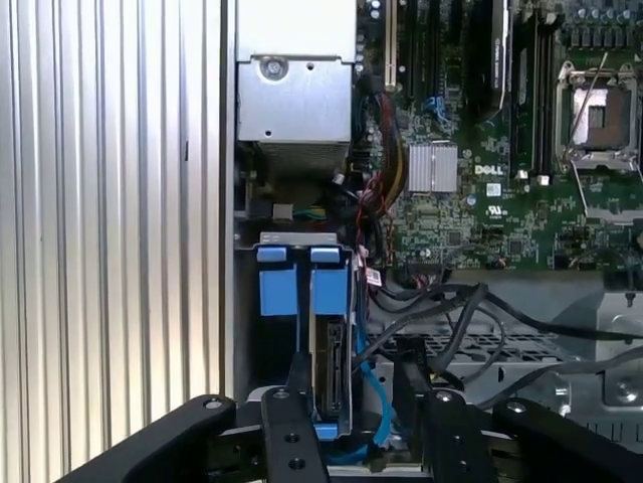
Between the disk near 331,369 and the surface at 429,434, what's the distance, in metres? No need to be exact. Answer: ~0.15 metres.
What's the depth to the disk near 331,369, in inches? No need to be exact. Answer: ~9 inches.
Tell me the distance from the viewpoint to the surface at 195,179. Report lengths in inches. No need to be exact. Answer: ~15 inches.
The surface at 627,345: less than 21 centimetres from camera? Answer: No.
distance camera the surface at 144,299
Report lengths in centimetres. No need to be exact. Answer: ~37 centimetres.
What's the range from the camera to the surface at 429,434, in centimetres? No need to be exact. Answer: ~9 centimetres.
